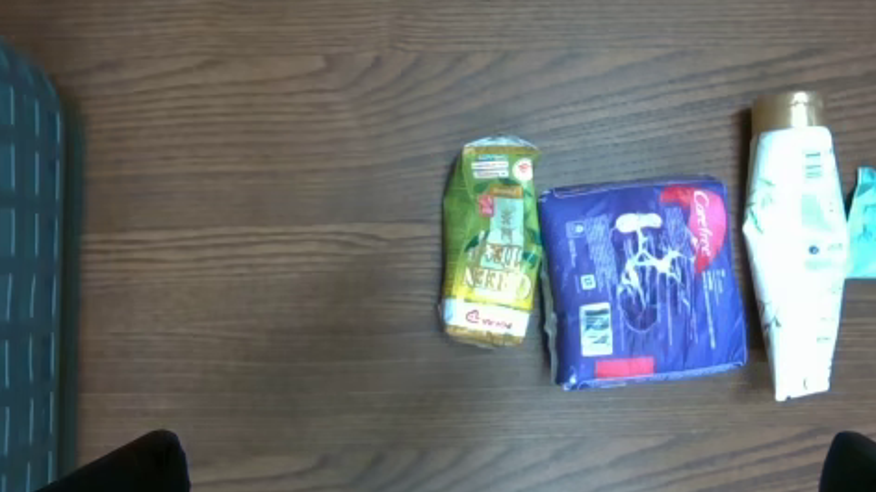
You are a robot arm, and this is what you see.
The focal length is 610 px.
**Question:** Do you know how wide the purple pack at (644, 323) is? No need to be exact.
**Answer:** approximately 5 inches

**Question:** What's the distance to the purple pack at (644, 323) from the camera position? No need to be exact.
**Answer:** approximately 15 inches

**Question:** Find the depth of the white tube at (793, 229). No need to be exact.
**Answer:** approximately 16 inches

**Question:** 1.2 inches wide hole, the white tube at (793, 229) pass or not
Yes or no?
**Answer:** no

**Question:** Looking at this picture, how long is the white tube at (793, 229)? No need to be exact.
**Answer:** approximately 8 inches

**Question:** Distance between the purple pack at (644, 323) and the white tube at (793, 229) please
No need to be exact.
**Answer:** approximately 5 inches

